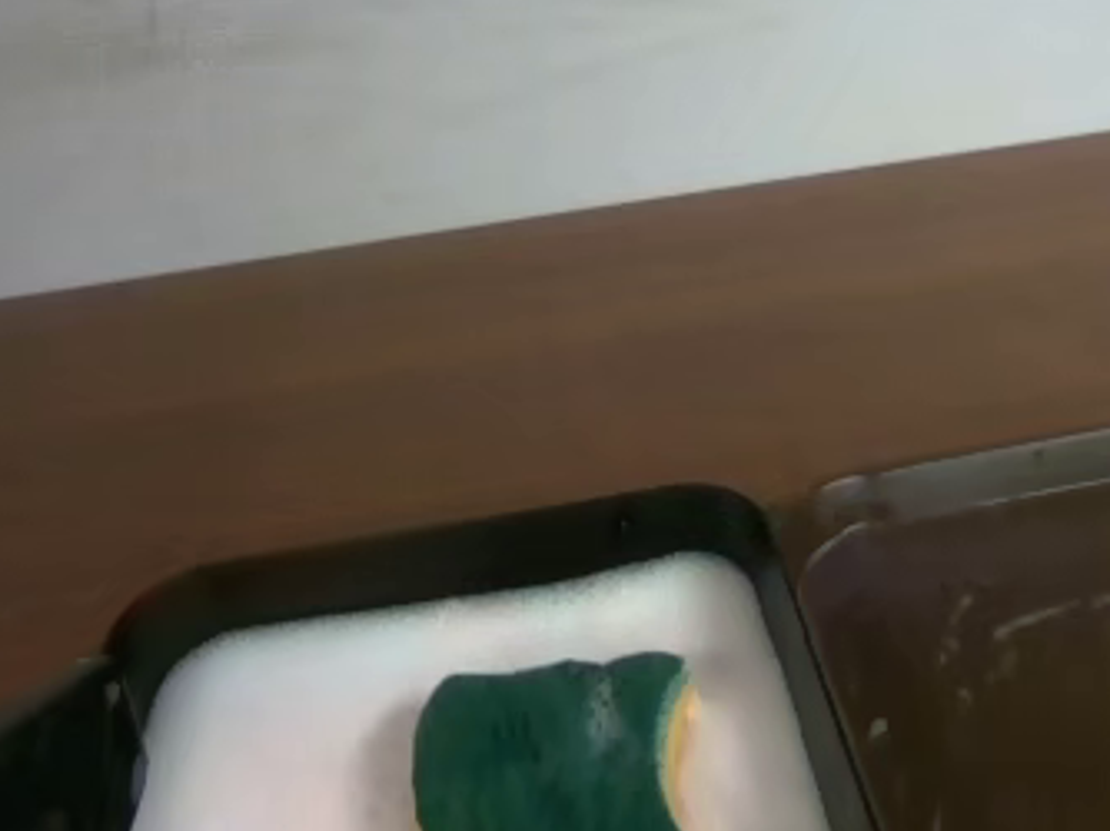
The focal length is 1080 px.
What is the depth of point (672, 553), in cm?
33.4
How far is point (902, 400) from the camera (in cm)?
43.0
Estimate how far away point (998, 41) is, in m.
0.630
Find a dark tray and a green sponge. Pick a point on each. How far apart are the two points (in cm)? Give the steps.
Dark tray: pixel (1041, 576), depth ≈ 33.6 cm
Green sponge: pixel (553, 739), depth ≈ 25.8 cm
Gap across the image ≈ 14.5 cm
Depth gap = 33.6 − 25.8 = 7.8 cm
Straight-line distance = √(gap across the image² + depth gap²) = √(14.5² + 7.8²) = 16.5 cm
